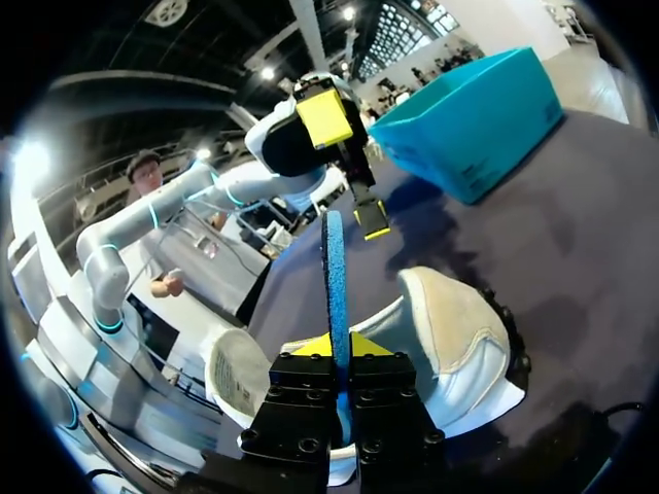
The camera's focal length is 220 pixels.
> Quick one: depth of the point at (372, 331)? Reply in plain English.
Roughly 0.132 m from the viewpoint.
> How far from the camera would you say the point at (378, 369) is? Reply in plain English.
Maybe 0.072 m.
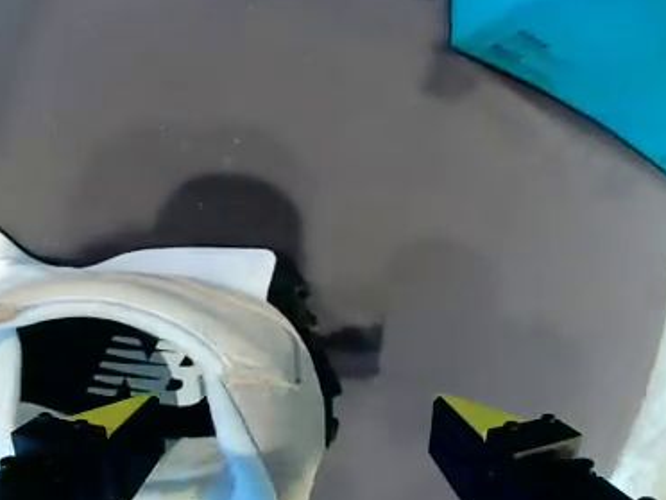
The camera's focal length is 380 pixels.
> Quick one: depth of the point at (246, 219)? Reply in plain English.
Roughly 0.172 m from the viewpoint.
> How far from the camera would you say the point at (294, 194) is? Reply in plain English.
Maybe 0.177 m.
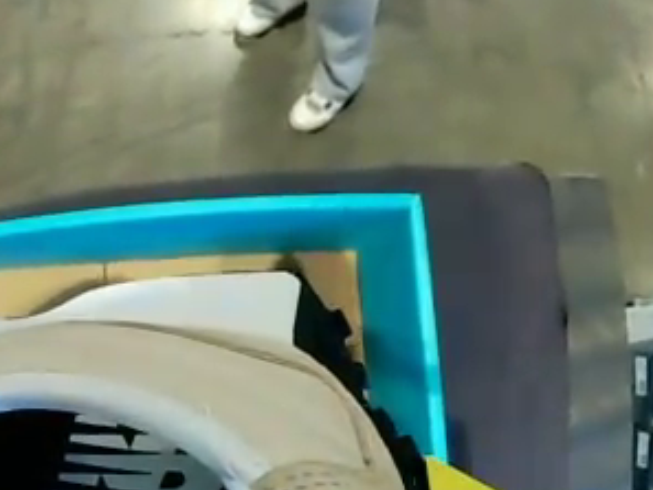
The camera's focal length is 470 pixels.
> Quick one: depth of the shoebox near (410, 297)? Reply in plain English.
Roughly 0.264 m from the viewpoint.
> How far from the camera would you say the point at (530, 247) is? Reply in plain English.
Maybe 0.423 m.
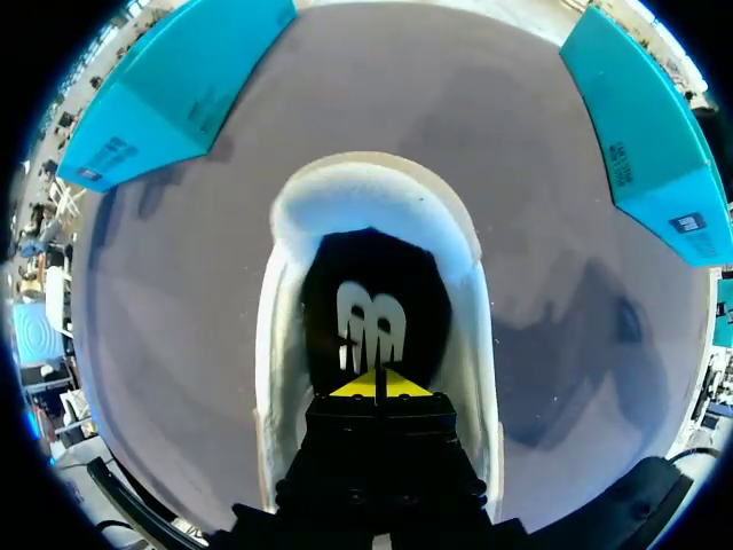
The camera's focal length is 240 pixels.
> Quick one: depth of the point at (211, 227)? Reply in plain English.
Roughly 0.163 m from the viewpoint.
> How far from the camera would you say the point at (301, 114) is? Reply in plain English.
Maybe 0.165 m.
